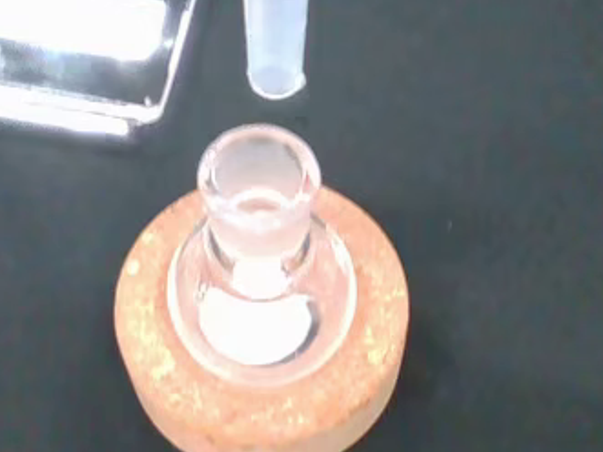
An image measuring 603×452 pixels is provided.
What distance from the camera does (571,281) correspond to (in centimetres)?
33.5

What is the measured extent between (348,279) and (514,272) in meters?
0.06

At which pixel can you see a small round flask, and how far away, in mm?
(259, 268), 266 mm

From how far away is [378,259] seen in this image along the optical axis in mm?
306

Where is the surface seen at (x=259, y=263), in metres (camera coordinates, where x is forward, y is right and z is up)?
(0.262, -0.010, -0.009)

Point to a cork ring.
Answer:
(263, 336)

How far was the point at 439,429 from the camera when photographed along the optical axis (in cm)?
31.1

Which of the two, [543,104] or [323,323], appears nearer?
[323,323]

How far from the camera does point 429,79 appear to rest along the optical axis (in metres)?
0.37

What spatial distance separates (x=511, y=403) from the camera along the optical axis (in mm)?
315

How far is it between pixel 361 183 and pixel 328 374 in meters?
0.08

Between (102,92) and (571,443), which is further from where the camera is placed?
(102,92)

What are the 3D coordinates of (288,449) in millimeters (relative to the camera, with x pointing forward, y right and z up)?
(289, -3, -59)

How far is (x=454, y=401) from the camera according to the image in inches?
12.42

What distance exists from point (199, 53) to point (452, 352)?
0.13m

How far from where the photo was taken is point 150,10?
38.1cm

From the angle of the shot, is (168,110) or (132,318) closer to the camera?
(132,318)

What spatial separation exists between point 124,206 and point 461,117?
112mm

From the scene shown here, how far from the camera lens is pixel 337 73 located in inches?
14.64
